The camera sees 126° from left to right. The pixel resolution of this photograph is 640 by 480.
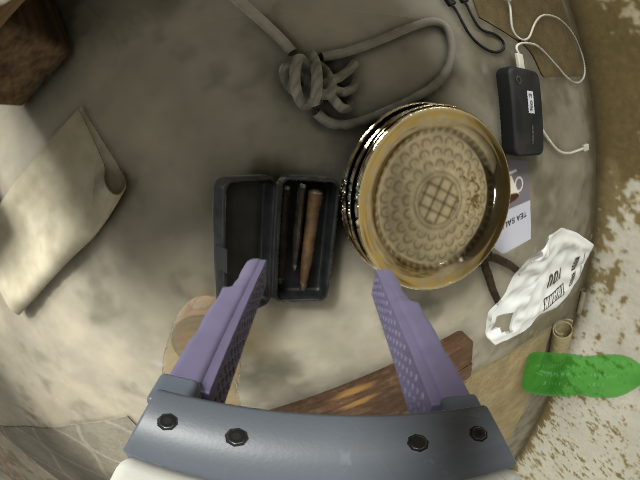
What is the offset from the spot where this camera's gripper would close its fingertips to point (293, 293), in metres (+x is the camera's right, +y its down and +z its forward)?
(-0.025, 0.028, 0.102)

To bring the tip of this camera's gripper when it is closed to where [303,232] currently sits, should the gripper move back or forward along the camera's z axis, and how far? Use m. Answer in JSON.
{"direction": "forward", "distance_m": 0.091}

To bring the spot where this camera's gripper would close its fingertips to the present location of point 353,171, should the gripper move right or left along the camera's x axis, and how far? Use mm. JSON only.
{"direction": "right", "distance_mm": 26}

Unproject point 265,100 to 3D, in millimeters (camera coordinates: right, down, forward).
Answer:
(-45, -114, 216)

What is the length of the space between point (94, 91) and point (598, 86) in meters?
0.668

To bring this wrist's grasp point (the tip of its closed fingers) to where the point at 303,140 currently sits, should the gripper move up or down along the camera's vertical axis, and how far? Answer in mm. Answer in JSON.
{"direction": "up", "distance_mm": 105}

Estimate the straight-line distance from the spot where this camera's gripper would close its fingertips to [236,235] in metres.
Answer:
0.087

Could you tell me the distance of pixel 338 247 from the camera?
27.4 centimetres

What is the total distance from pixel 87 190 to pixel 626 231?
29.57 inches

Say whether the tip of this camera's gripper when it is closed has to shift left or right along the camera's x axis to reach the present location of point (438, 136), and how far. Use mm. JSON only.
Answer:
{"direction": "right", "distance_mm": 101}

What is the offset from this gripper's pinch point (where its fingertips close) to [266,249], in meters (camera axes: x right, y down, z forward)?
(-0.045, -0.014, 0.072)

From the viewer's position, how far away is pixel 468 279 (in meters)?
0.329

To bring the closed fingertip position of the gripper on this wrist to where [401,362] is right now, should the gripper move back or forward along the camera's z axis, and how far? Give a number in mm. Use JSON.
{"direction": "back", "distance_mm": 65}

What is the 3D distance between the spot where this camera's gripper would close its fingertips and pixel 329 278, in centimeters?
9.4

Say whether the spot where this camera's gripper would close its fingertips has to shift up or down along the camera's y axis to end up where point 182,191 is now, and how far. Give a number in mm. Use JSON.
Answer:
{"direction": "up", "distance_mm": 63}

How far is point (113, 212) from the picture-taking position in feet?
0.701

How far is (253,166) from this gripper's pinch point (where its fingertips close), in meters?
0.119

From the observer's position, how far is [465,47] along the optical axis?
9.19 inches

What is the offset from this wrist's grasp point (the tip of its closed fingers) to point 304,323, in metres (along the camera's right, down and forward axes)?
(-0.016, 0.065, 0.127)

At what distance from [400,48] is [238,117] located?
0.162 metres
